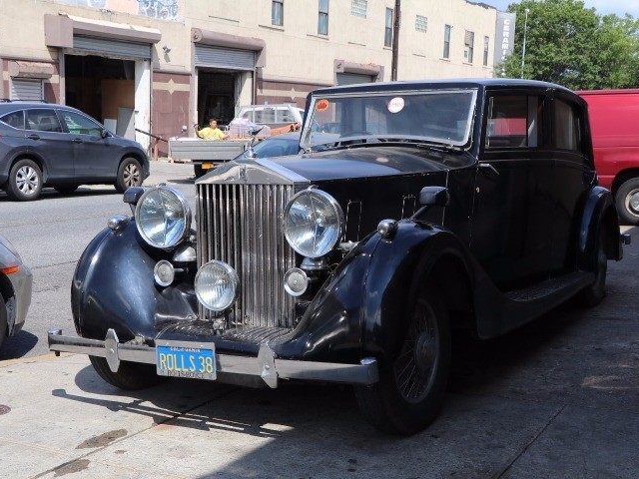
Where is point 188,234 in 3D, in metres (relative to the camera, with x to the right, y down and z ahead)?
(-0.77, -0.03, 4.91)

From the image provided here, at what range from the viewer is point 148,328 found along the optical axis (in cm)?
466

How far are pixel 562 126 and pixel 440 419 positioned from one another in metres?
3.25

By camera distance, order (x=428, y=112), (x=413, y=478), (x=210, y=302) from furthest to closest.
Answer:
(x=428, y=112) > (x=210, y=302) > (x=413, y=478)

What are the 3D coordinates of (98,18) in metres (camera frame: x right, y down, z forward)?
(-6.61, -6.62, 25.23)

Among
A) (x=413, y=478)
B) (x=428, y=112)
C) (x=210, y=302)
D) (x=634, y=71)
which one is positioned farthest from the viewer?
(x=634, y=71)

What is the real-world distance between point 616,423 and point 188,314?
8.02 feet

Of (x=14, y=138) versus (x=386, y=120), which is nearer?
(x=386, y=120)

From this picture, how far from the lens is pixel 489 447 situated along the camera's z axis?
13.8 feet

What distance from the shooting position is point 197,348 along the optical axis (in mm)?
4241

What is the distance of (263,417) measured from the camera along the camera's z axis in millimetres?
4728

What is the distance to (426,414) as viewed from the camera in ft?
14.5

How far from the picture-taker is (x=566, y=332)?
6.62 meters

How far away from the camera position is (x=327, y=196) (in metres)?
4.28

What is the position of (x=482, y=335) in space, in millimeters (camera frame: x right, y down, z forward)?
(955, 564, 4900)

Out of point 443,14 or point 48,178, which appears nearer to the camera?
point 48,178

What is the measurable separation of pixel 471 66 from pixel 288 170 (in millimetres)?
44569

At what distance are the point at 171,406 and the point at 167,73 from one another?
958 inches

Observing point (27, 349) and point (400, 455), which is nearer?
point (400, 455)

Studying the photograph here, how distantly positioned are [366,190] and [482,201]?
4.00 feet

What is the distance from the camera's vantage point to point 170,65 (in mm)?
28096

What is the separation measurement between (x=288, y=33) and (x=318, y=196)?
2997 centimetres

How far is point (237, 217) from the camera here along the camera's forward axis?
4.64 meters
